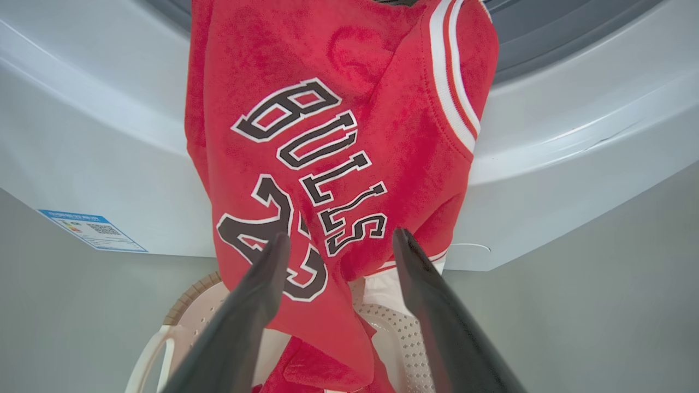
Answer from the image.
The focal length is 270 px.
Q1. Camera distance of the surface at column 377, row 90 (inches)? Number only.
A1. 5.5

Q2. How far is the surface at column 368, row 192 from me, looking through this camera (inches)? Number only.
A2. 7.1

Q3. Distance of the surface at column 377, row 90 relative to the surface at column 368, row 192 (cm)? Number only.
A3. 6.7

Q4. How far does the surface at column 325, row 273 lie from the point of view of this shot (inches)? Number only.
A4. 7.2

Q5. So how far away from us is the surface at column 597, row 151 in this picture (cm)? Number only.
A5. 17.2

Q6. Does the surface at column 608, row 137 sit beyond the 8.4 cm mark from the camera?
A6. Yes.

